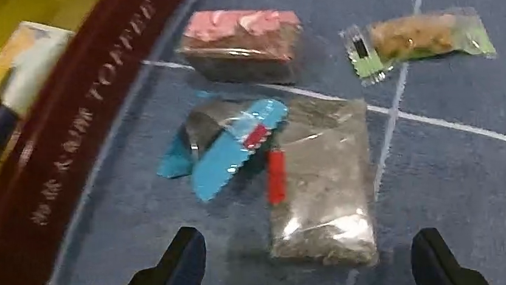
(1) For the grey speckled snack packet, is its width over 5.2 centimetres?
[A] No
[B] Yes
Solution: [A]
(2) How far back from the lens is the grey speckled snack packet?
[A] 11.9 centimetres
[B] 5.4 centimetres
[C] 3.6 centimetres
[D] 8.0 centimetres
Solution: [A]
